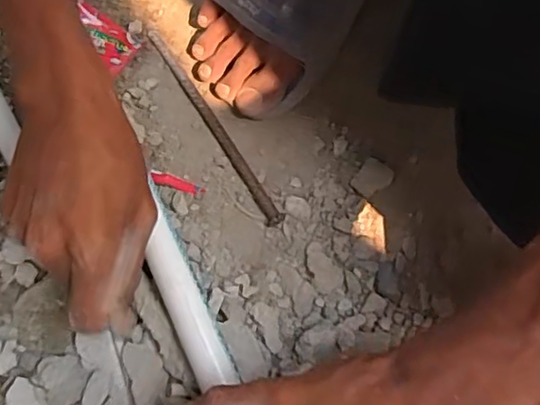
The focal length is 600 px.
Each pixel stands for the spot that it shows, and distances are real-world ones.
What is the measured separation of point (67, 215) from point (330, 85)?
269 millimetres

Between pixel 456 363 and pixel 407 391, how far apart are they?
1.07 inches

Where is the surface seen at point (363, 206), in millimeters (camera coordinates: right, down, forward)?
(69, -1, 475)

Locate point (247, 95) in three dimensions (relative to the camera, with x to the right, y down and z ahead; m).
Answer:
(-0.020, -0.088, 0.477)

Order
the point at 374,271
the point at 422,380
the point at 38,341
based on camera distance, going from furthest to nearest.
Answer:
the point at 374,271 → the point at 38,341 → the point at 422,380

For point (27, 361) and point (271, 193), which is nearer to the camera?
point (27, 361)

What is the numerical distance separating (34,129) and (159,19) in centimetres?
22.3

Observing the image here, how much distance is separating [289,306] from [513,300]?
0.205 metres

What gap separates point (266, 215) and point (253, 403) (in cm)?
16.8

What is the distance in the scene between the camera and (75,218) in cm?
30.4

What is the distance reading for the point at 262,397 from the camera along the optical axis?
1.064 ft

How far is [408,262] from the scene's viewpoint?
18.64 inches

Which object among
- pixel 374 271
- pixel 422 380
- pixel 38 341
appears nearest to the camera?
pixel 422 380

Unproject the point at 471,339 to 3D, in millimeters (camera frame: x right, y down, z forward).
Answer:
(84, 55, 282)

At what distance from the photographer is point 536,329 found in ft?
0.872

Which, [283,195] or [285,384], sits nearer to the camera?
[285,384]

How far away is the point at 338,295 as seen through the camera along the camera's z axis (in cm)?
45.8

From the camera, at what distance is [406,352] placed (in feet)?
1.003

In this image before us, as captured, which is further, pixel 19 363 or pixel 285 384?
pixel 19 363

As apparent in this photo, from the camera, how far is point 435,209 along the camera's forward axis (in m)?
0.483

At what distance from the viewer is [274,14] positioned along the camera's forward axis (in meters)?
0.457

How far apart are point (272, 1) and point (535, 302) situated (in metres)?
0.294

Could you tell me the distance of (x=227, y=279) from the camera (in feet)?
1.500
